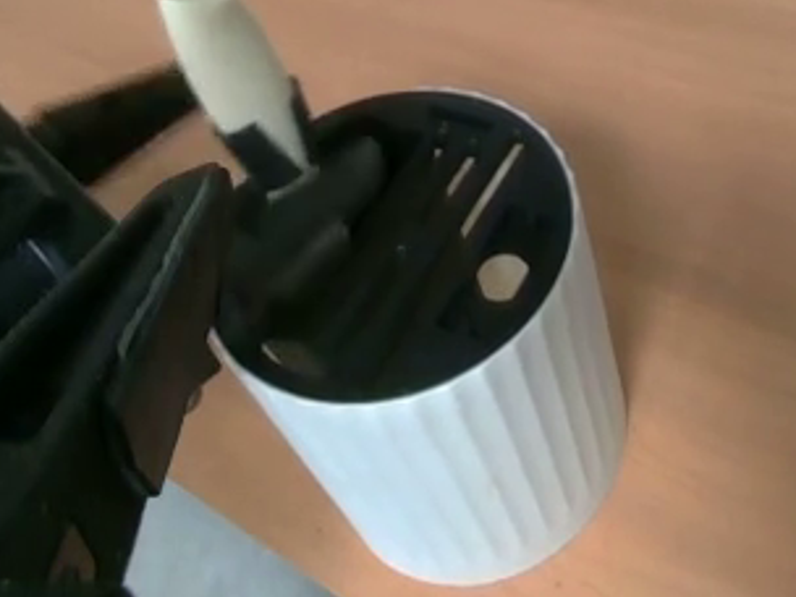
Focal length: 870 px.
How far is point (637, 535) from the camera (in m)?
0.438
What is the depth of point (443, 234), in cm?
32.7
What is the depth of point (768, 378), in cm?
47.8
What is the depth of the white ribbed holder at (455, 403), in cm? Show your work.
True size ≈ 13.4 cm
Opposite edges: (319, 481), (606, 317)
Size in pixels = √((606 - 319)² + (481 - 317)²) = 331 px
Distance from the camera = focal length · true size / size in pixels = 870 · 13.4 / 331 = 35.2 cm
